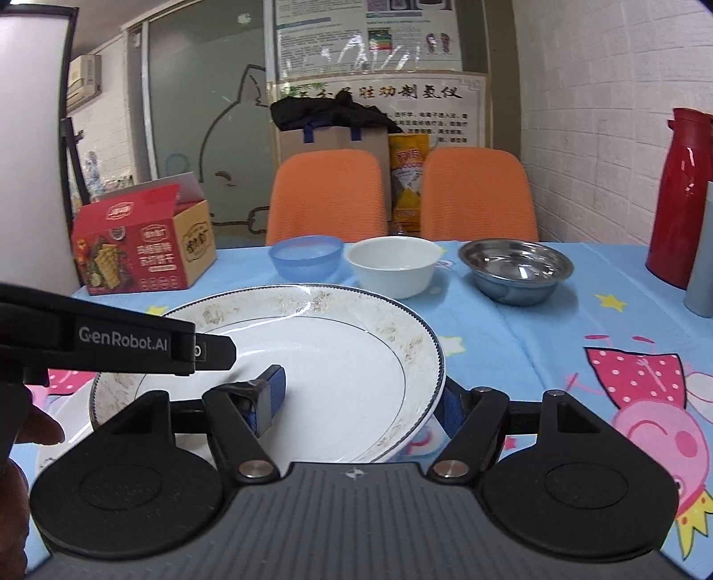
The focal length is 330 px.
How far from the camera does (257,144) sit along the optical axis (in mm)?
1385

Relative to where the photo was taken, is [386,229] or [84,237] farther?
[386,229]

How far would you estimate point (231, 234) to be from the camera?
158.9 centimetres

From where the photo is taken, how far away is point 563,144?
34.38 inches

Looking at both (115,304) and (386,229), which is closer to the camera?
(115,304)

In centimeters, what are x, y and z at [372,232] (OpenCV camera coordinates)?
(4.3, -16.2, 92.6)

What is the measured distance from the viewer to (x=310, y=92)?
1.24 meters

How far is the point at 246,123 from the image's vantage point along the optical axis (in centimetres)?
134.2

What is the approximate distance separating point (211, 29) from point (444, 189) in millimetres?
1369

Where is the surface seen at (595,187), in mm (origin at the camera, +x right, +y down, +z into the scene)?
(670, -291, 731)

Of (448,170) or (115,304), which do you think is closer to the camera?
(115,304)

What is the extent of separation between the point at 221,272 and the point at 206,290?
64mm

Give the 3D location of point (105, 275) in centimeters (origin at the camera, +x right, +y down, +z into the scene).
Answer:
(-41.0, -2.4, 42.9)

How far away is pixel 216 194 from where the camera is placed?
59.21 inches

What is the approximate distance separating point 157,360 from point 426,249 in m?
0.36

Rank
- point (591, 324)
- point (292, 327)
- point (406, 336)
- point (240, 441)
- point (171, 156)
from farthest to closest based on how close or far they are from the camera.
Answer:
point (171, 156) > point (591, 324) > point (292, 327) > point (406, 336) > point (240, 441)

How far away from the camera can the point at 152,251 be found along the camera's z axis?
415 mm

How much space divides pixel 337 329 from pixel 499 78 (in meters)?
1.44

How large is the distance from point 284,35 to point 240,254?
3.911 ft

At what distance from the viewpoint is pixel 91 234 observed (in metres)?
0.40

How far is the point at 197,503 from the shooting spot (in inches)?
1.67

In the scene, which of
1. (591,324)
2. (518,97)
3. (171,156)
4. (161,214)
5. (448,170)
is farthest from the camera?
(171,156)

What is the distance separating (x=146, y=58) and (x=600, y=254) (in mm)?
2065
